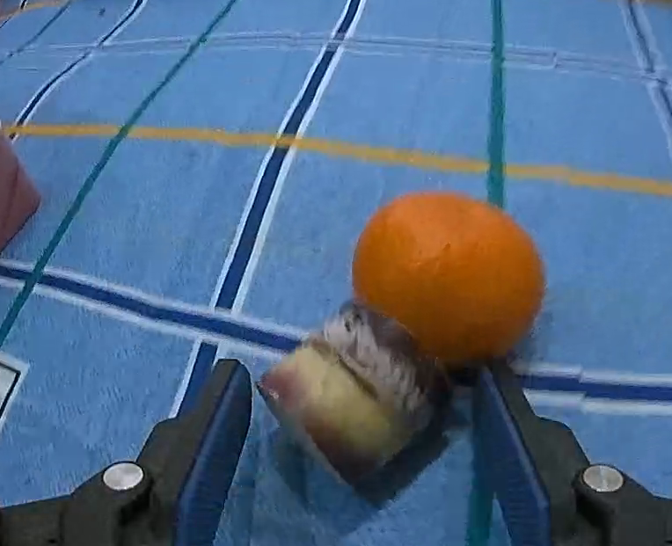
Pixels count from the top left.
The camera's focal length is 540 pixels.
Operator: From the viewpoint of this shot, is the spot at pixel 24,376 under 6.1 cm away?
a) No
b) Yes
Robot: a) No
Operator: What's the camera depth reading for the spot at pixel 258,76?
a) 23.1 cm
b) 40.1 cm
c) 69.5 cm
Robot: a) 23.1 cm
Operator: Does the spot at pixel 665,233 lie farther from the camera than the spot at pixel 240,507?
a) Yes
b) No
Robot: a) Yes
Operator: Guess how far the spot at pixel 314,513 is from the lens.
a) 17.3 cm
b) 11.8 cm
Robot: b) 11.8 cm
Operator: Which lies at a shorter distance from the camera: the spot at pixel 594,141 or the spot at pixel 498,287?
a) the spot at pixel 594,141
b) the spot at pixel 498,287
Robot: b) the spot at pixel 498,287
